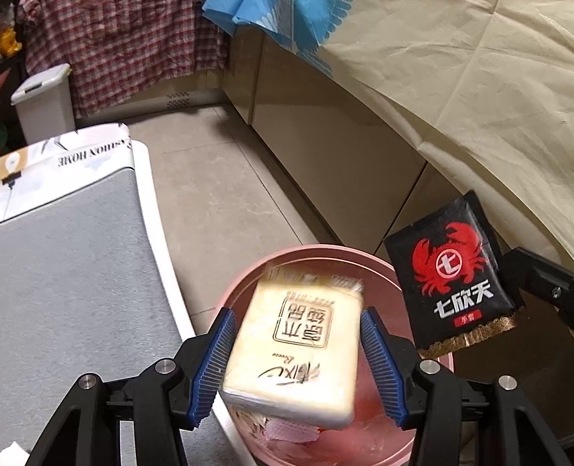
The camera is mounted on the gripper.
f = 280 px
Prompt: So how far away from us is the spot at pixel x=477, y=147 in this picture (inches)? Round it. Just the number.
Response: 8

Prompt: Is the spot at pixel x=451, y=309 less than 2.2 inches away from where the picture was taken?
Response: no

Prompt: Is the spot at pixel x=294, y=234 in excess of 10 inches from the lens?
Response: yes

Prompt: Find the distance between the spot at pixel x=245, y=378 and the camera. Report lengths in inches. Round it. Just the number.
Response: 4

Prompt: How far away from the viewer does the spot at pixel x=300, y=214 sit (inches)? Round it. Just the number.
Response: 30

